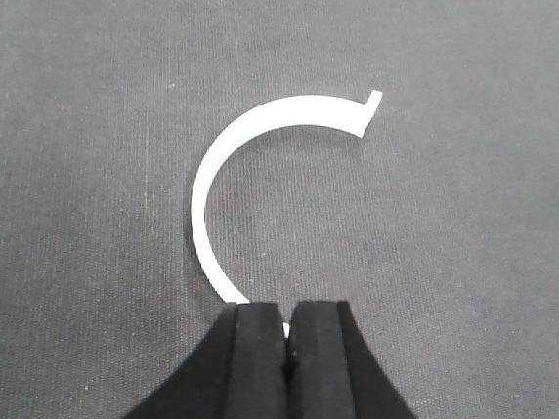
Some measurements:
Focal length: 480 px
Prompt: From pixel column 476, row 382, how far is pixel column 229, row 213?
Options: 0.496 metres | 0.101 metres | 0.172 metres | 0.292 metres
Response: 0.172 metres

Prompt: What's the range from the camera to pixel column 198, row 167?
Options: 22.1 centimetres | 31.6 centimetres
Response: 31.6 centimetres

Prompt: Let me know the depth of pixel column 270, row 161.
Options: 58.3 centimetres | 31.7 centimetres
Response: 31.7 centimetres

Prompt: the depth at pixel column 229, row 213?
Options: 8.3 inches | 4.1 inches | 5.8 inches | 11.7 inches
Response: 11.7 inches

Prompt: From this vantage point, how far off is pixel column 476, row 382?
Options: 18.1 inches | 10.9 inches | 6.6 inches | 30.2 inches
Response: 10.9 inches

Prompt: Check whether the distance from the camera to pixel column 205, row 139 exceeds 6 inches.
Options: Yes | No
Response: Yes

